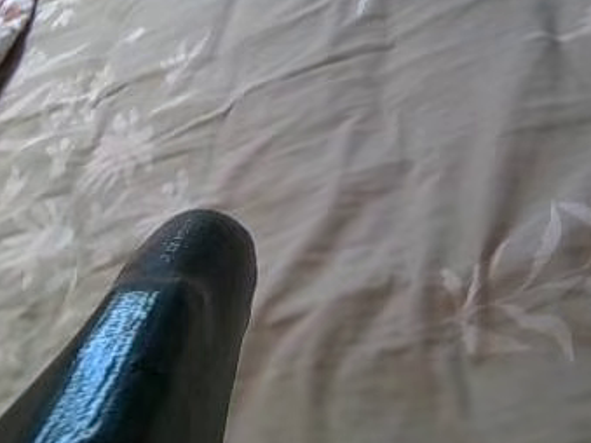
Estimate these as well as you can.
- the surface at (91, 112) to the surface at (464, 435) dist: 20 in.
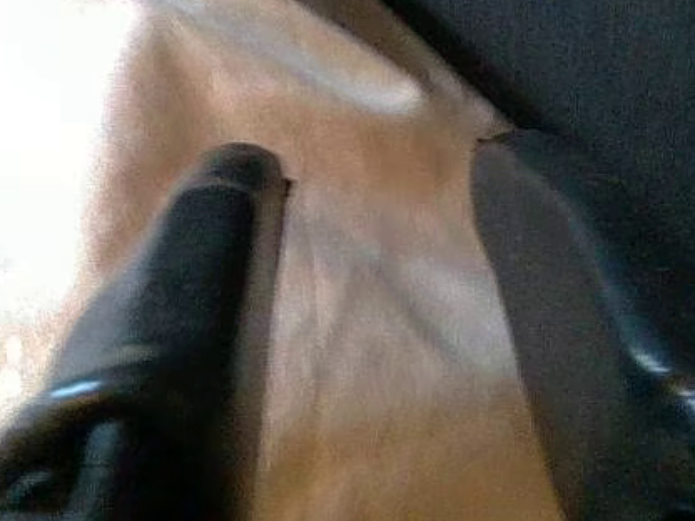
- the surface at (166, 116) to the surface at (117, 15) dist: 2 in.
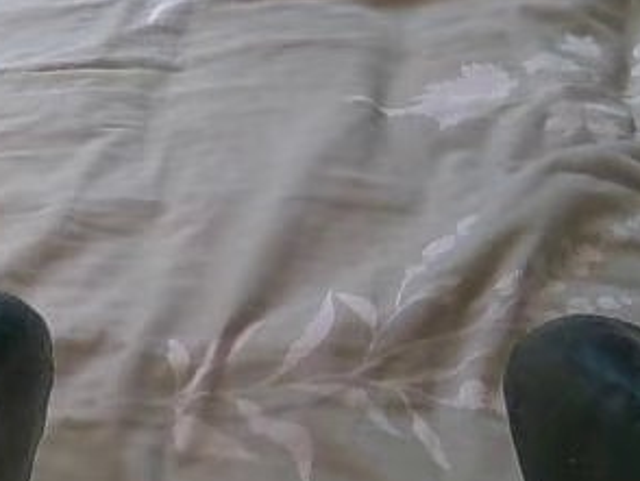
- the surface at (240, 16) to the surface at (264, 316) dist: 11 in.
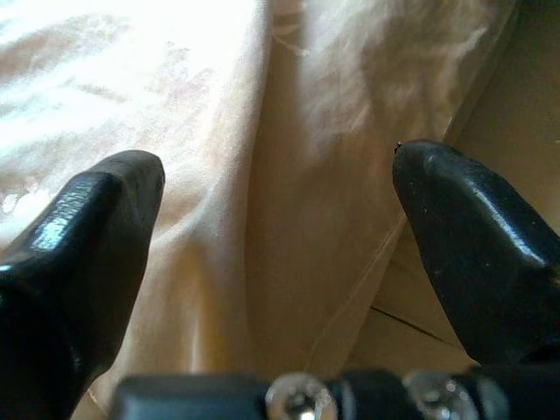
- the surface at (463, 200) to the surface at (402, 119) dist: 4 in.
